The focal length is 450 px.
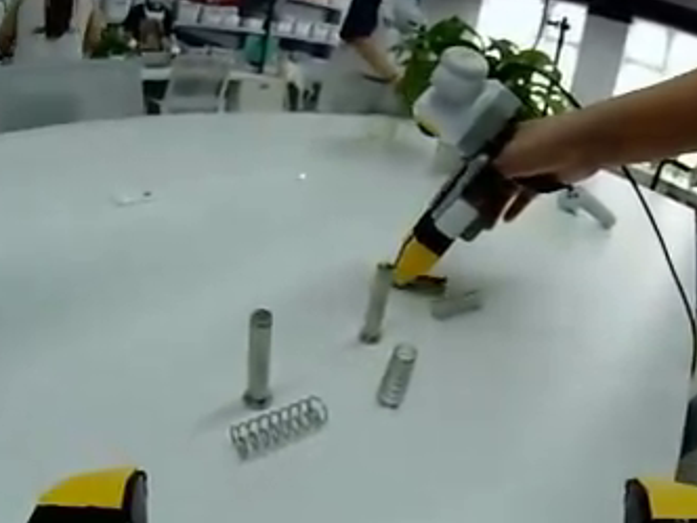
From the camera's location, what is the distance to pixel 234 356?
27.1 centimetres

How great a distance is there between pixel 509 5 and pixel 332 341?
5.830 m

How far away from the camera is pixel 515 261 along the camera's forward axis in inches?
19.27

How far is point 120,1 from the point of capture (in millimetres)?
3772

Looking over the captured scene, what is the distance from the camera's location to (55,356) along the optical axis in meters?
0.234

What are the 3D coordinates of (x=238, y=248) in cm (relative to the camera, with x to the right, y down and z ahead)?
(-10.4, -1.2, 41.1)

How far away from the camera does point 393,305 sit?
1.171 feet

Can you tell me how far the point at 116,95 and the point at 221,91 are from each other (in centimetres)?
203.8

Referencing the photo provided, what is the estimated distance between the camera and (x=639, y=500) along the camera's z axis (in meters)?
0.077

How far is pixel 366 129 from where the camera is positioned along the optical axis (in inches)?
49.52

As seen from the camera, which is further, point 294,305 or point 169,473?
point 294,305

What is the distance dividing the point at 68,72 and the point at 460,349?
114.4 centimetres

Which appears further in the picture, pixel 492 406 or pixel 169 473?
pixel 492 406

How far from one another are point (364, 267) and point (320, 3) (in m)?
5.212

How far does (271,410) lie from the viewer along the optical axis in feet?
0.764

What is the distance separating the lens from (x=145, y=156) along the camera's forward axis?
26.42 inches

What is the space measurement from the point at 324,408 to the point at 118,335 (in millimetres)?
147

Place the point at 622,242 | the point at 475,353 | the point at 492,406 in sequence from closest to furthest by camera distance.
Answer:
the point at 492,406
the point at 475,353
the point at 622,242

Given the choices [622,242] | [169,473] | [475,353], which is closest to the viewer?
[169,473]

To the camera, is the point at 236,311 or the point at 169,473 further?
the point at 236,311

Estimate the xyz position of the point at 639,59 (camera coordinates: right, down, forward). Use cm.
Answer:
(326.2, -238.8, 392.6)

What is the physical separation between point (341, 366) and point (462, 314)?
0.134 metres

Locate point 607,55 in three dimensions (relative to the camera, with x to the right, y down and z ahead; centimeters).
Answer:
(294.6, -246.1, 414.1)
